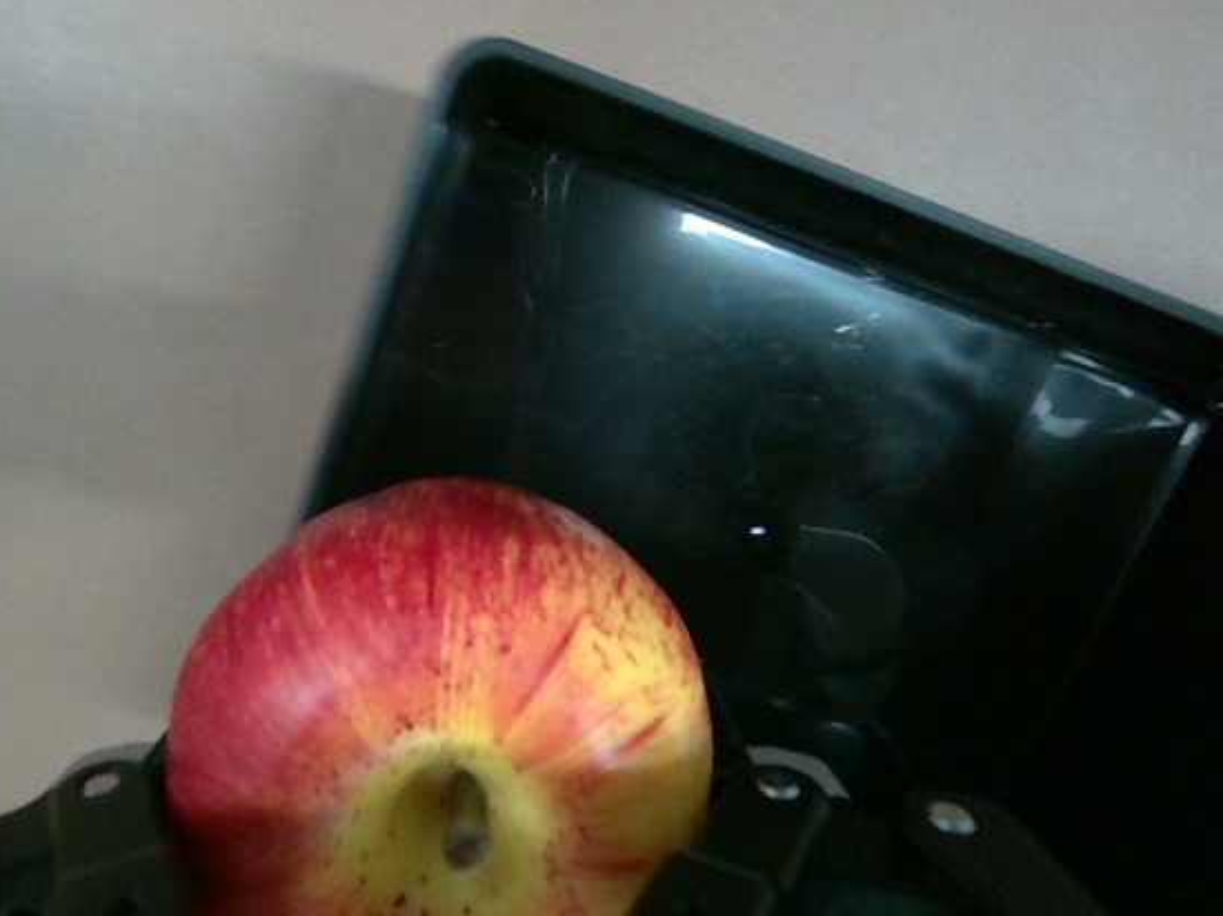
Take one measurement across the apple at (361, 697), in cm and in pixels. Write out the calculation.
Actual span ≈ 6.7 cm
Endpoints: (174, 697), (706, 697)
Span in pixels = 706 − 174 = 532 px
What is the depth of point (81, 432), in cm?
30.5
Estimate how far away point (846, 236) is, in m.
0.275
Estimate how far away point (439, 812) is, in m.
0.101
